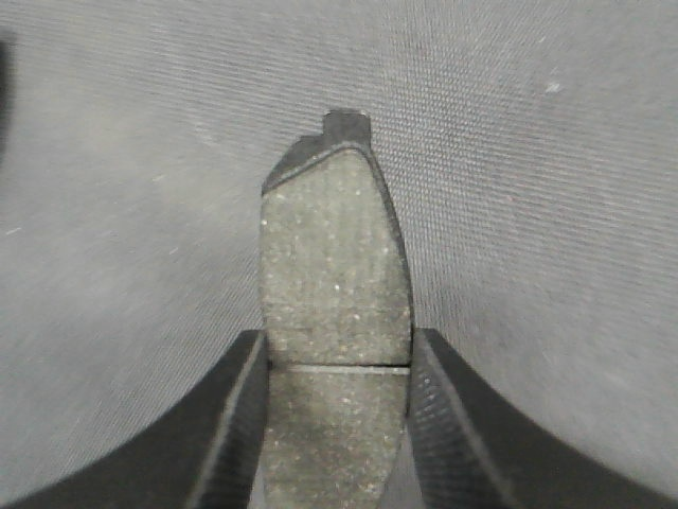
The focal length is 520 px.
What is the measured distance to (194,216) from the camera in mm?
239

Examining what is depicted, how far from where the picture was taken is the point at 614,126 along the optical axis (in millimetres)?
204

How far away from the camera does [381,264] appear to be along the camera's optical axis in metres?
0.117

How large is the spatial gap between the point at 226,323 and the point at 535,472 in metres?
0.180

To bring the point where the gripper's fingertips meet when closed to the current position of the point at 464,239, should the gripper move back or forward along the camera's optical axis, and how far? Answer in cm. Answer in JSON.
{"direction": "forward", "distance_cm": 9.1}

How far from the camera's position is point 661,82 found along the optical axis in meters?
0.202

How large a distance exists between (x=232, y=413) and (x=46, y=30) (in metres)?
0.258

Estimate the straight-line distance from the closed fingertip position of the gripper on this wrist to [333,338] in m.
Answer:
0.007

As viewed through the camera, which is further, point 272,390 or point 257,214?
point 257,214

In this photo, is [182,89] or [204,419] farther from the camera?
[182,89]

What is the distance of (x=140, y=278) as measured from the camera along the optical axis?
0.242 metres

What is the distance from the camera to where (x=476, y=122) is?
215mm

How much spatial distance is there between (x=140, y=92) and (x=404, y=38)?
125mm

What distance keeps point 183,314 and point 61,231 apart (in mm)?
75

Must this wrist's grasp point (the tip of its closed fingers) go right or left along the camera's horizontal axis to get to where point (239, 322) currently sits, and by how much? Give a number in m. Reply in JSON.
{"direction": "left", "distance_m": 0.042}

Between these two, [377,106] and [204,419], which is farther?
[377,106]

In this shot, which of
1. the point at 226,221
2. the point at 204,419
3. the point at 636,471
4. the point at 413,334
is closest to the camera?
the point at 204,419

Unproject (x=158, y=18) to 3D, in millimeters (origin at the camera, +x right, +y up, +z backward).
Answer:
(-85, 105, -252)

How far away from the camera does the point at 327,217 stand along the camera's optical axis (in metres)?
0.116

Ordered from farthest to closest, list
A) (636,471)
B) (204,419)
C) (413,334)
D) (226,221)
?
1. (226,221)
2. (636,471)
3. (413,334)
4. (204,419)

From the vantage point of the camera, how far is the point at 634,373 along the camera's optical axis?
0.195m

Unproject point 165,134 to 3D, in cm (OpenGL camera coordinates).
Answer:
(-8.0, 4.9, -24.6)

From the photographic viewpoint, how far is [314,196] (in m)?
0.115

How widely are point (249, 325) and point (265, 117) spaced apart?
3.64 inches

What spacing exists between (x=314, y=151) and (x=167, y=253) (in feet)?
0.472

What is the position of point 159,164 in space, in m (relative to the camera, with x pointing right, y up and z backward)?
(-0.082, 0.034, -0.245)

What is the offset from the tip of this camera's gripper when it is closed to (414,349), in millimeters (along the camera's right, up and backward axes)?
(16, 7, 11)
